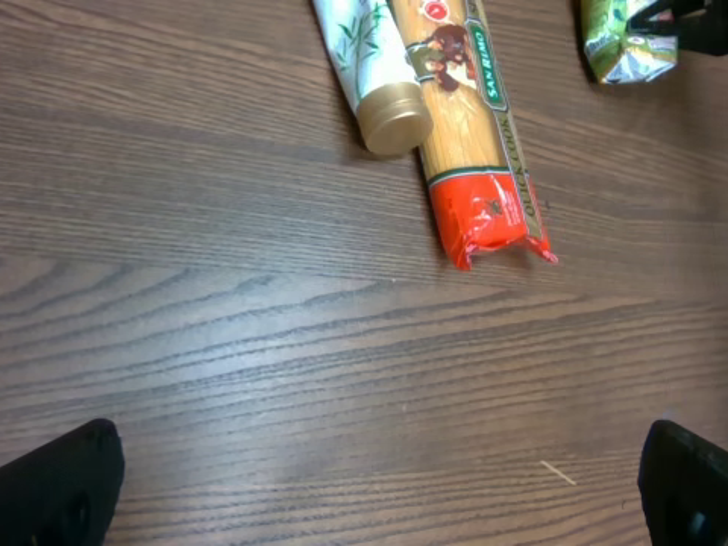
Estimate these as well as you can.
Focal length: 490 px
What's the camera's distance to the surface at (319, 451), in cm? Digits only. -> 28.7
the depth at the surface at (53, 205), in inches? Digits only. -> 10.6
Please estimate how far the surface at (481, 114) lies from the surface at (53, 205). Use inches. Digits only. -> 11.0
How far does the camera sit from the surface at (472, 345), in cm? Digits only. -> 34.2
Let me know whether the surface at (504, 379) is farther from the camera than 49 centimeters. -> No
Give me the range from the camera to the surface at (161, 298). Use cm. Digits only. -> 27.6
